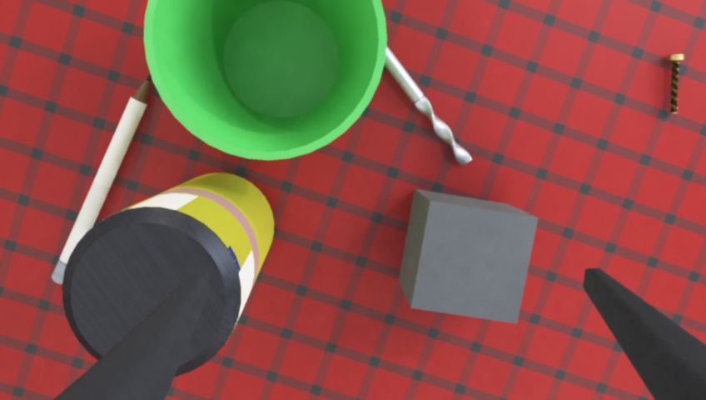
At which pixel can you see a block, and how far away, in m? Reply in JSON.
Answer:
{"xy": [466, 256], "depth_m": 0.278}

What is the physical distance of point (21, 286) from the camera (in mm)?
320

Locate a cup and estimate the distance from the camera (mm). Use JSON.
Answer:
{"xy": [265, 69], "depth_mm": 308}

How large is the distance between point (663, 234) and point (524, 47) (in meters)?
0.121

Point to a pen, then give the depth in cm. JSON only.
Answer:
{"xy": [105, 175], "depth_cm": 30.7}

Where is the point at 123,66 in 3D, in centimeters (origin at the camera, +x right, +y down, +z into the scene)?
(-11.1, -6.5, 30.9)

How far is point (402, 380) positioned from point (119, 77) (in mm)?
209

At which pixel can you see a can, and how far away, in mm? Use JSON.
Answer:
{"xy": [163, 256], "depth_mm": 186}

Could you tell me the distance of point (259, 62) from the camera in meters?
0.307

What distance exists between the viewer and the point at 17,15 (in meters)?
0.304

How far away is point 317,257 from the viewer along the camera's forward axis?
32.4cm

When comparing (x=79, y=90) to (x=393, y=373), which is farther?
(x=393, y=373)

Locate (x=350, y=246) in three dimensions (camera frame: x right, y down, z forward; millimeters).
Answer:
(-1, 24, 324)

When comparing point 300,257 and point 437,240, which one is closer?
point 437,240

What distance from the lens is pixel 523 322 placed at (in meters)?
0.333

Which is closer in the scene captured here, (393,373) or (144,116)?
(144,116)

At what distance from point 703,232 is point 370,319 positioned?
0.585ft

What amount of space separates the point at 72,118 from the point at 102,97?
0.73 inches

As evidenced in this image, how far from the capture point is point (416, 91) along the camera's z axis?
0.310 metres

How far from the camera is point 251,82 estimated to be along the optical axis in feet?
1.011

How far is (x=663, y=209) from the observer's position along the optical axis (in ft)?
1.080

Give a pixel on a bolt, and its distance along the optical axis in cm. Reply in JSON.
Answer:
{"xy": [674, 80], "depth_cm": 31.6}
